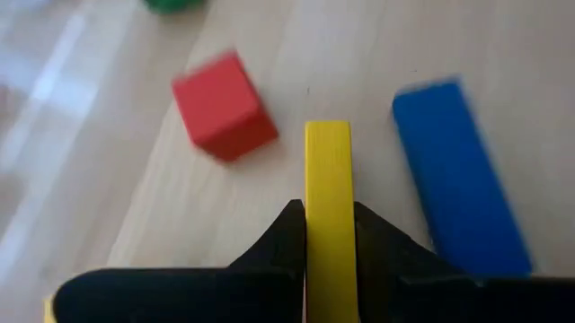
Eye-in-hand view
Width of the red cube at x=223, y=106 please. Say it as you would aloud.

Three centimetres

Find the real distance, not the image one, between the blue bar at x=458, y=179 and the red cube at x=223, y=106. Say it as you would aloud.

Nine centimetres

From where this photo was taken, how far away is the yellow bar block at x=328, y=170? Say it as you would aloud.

Nine centimetres

